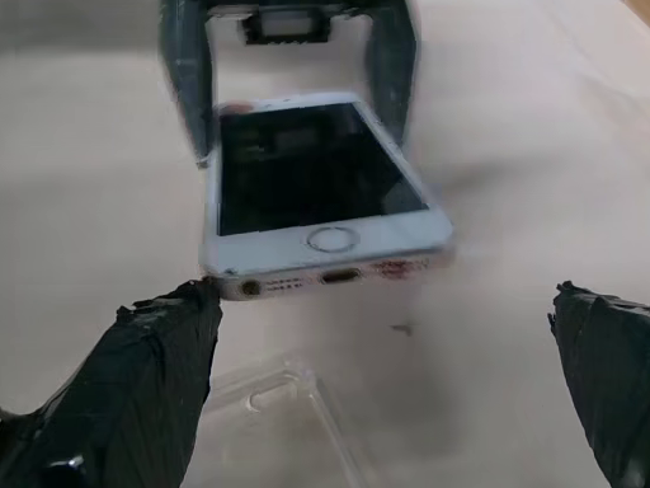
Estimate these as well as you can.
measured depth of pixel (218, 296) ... 11.4 cm
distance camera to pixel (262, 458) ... 15.1 cm
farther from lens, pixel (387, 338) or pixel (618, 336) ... pixel (387, 338)
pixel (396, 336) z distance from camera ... 18.2 cm
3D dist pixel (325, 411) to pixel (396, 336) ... 3.9 cm
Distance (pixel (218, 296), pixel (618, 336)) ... 7.9 cm
